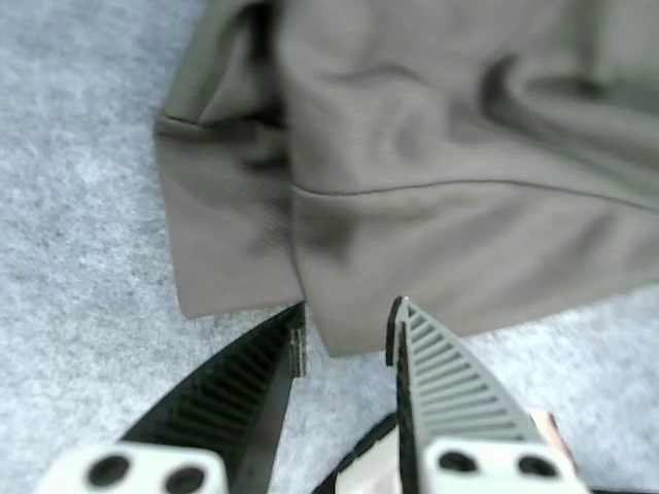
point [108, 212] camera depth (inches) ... 6.4
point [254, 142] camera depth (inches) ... 6.0
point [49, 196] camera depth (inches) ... 6.3
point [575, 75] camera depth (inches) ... 5.8
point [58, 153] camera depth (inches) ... 6.0
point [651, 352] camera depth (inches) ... 8.0
